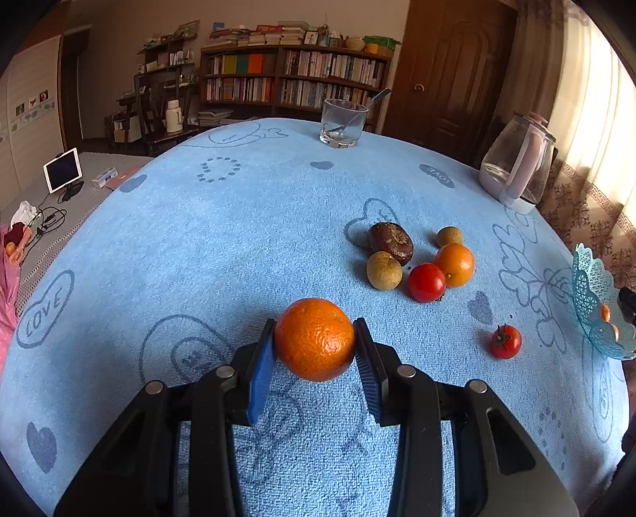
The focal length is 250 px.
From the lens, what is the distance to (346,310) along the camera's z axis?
0.157m

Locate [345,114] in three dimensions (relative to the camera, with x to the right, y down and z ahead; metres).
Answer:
(0.048, -0.236, 0.339)

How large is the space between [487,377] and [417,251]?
0.422 ft

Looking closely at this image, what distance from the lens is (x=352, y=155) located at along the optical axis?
0.351 meters

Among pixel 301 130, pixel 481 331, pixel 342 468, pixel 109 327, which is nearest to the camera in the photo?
pixel 342 468

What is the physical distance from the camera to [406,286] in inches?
7.10

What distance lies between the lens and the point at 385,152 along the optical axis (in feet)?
1.287

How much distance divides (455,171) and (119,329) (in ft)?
1.803

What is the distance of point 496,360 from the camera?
138 millimetres

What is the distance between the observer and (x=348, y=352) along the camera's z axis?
0.098 meters

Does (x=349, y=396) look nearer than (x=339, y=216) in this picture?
Yes

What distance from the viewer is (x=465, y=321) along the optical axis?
163 millimetres

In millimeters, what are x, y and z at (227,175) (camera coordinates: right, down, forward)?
(-97, -95, 246)

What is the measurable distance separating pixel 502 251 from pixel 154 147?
6.622 feet

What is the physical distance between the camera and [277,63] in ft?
4.658

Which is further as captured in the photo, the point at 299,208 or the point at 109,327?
the point at 299,208

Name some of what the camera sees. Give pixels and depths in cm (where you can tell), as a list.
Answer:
- red tomato [426, 282]: 16.1 cm
- drinking glass [344, 124]
- smaller tomato [505, 341]: 13.1 cm
- dark brown fruit [390, 242]: 18.2 cm

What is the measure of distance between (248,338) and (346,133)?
1.200ft
